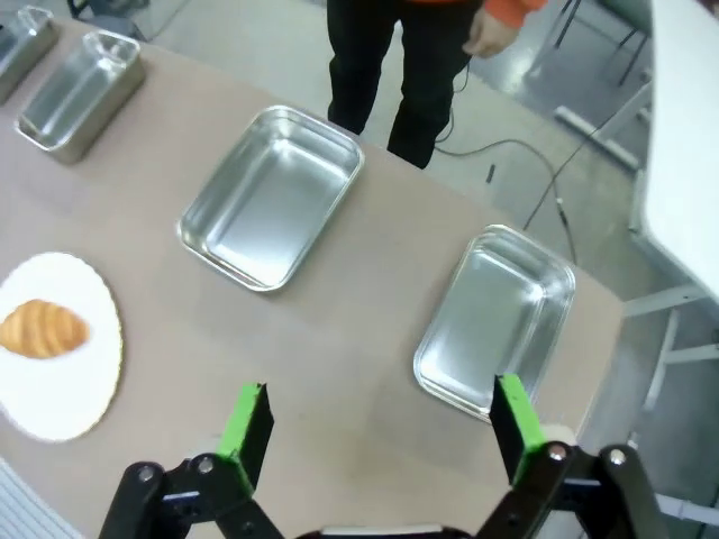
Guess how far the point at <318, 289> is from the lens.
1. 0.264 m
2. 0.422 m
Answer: 2. 0.422 m
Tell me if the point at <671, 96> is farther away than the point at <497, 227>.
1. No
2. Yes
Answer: 2. Yes
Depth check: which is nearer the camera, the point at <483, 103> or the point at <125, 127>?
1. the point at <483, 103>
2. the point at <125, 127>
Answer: 2. the point at <125, 127>
